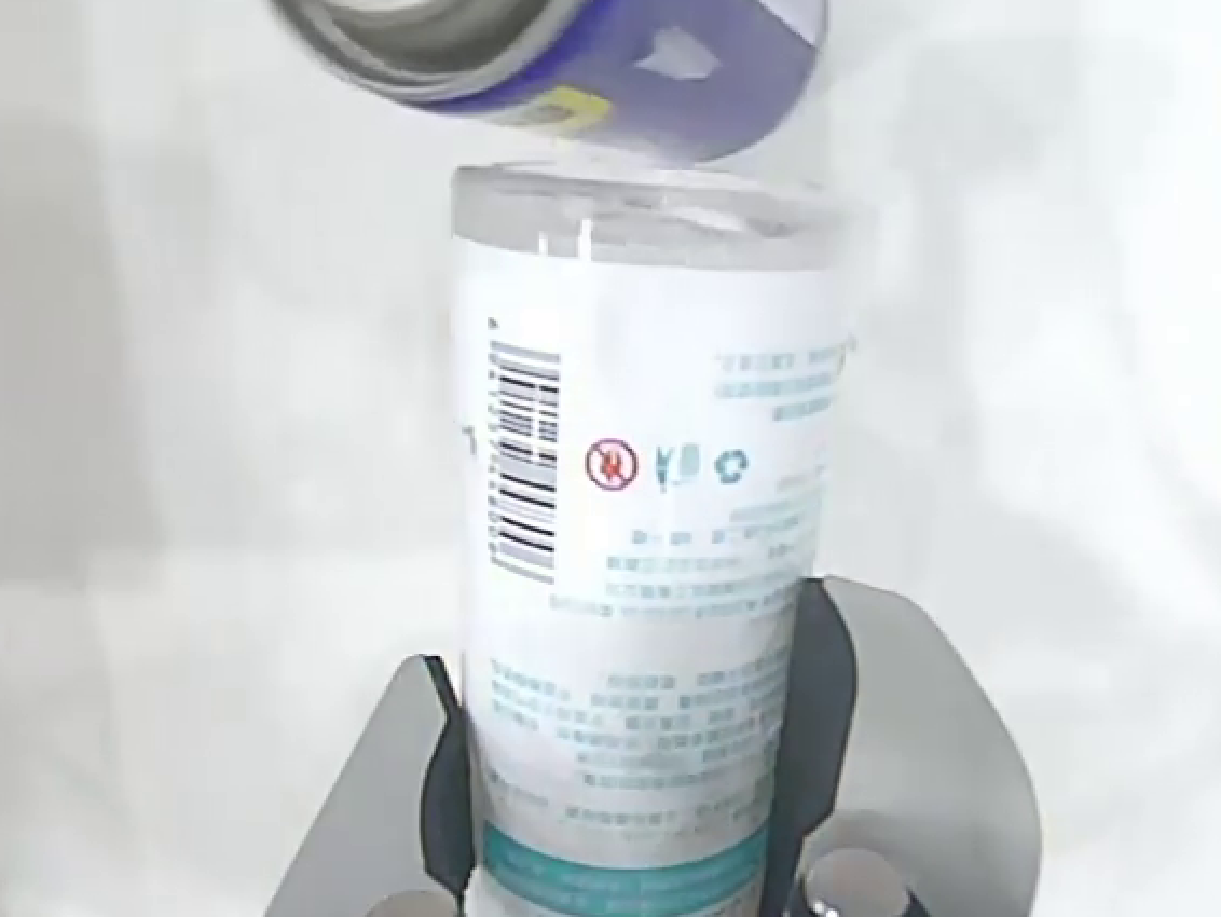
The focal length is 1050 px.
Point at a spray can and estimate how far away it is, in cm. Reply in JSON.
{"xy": [652, 337], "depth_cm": 7.8}
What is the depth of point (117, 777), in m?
0.300
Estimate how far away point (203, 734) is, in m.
0.283
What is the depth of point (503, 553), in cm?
9.1
